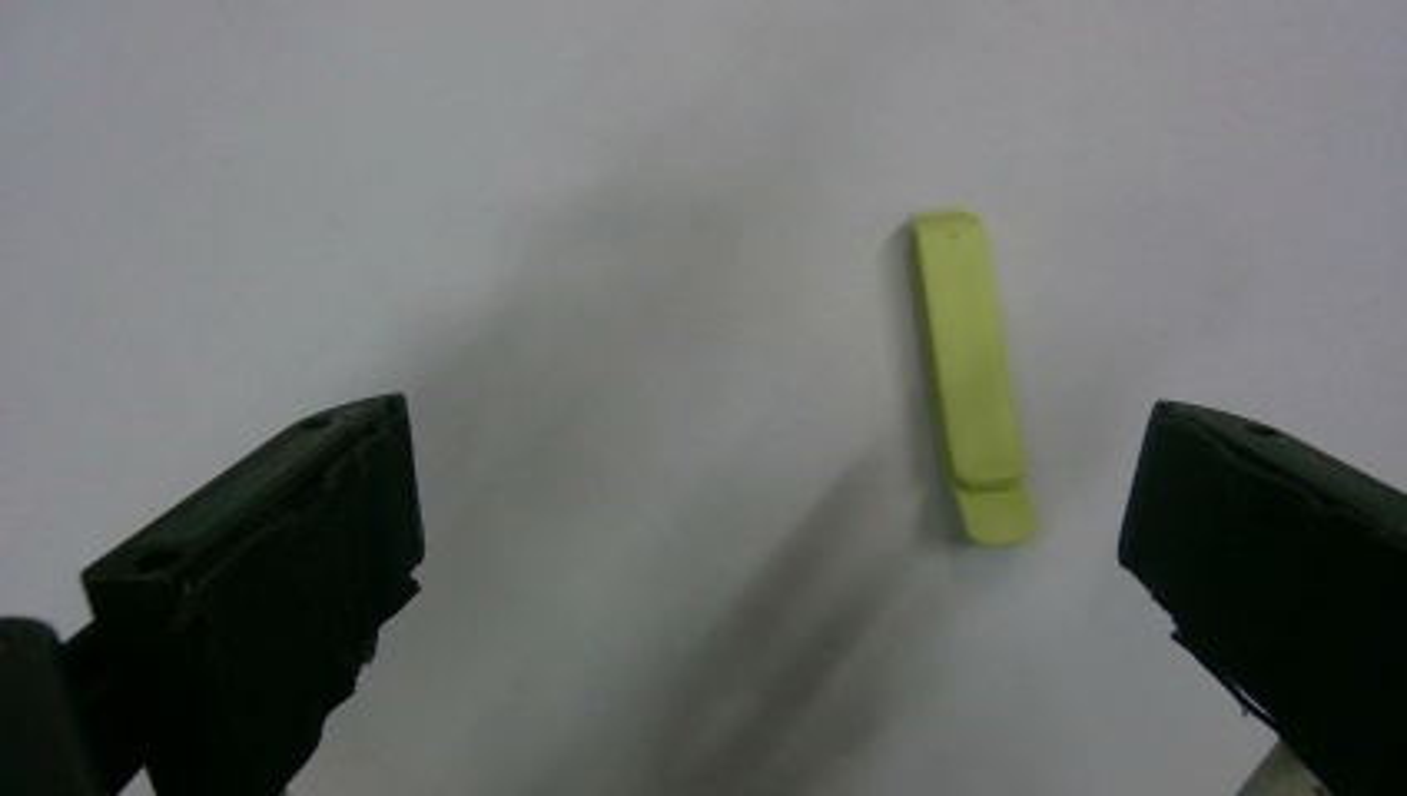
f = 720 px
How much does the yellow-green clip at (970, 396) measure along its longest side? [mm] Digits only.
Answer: 65
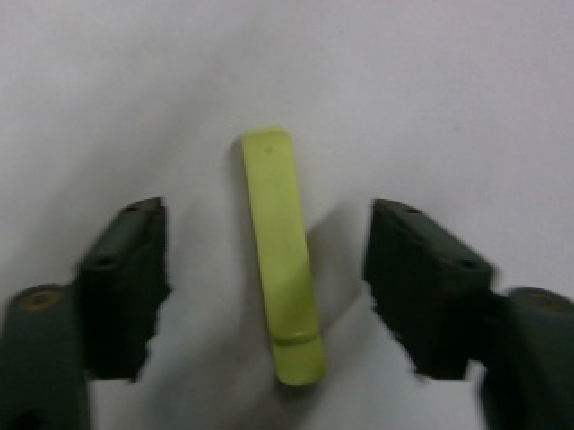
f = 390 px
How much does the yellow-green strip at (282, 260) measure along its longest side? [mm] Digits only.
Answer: 68
